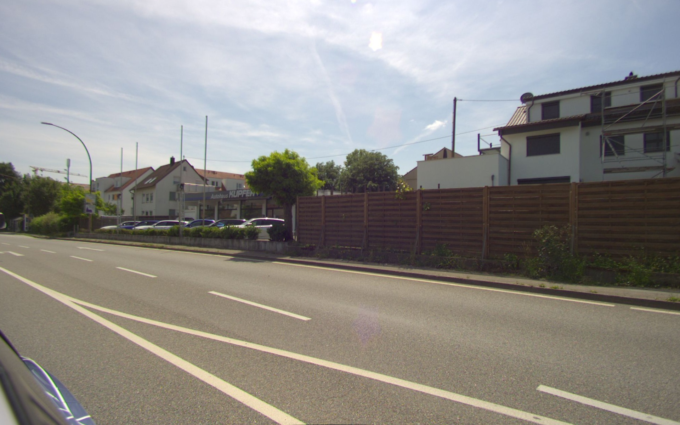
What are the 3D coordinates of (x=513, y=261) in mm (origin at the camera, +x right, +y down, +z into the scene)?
(4216, 1160, 8354)

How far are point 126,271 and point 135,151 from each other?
1929cm

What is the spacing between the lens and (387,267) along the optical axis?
9664 millimetres

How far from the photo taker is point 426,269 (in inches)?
364

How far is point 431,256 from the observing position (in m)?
9.86

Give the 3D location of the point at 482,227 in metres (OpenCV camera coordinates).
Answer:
(3.81, 0.39, 9.07)

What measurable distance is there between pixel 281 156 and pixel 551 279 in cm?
1051

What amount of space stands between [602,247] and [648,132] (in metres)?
17.4

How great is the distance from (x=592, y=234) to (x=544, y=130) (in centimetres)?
1551

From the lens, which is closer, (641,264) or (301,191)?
(641,264)

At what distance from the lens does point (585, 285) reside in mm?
7035

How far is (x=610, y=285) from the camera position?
690 centimetres

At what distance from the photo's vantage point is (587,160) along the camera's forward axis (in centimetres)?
2105

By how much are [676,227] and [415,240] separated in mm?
5494

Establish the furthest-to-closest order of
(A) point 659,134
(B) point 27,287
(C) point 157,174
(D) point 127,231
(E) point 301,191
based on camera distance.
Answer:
(C) point 157,174 > (D) point 127,231 > (A) point 659,134 > (E) point 301,191 > (B) point 27,287

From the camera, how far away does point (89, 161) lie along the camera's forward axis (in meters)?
32.2

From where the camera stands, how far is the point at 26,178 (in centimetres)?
6959

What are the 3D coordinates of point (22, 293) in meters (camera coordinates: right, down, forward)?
(-6.53, 1.67, 7.38)

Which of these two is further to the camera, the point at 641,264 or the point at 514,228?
the point at 514,228

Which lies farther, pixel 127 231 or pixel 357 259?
pixel 127 231

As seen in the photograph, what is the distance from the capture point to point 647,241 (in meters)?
7.14

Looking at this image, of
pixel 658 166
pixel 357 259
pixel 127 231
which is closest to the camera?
pixel 357 259

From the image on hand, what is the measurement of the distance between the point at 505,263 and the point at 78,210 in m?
38.8
